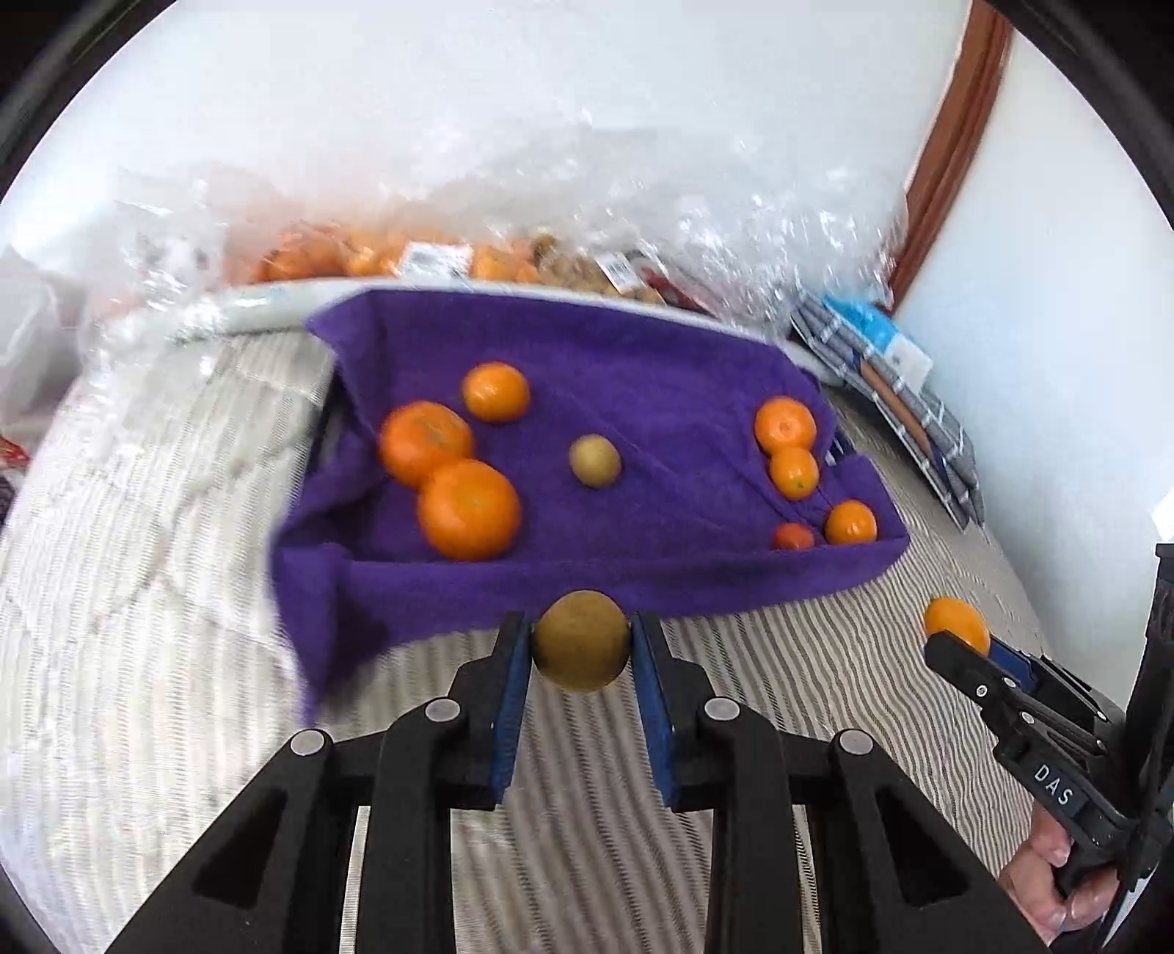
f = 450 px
Q1. Ignore everything else; how wide is the small brownish fruit seen at x=594, y=461 in millimetres? No need to be exact. Digits only.
A1. 24

Q2. When you look at this picture and think about how far things are from the camera, which would you say is nearer, the purple towel seen at x=660, y=368 or the brownish-yellow round fruit seen at x=581, y=641?
A2. brownish-yellow round fruit

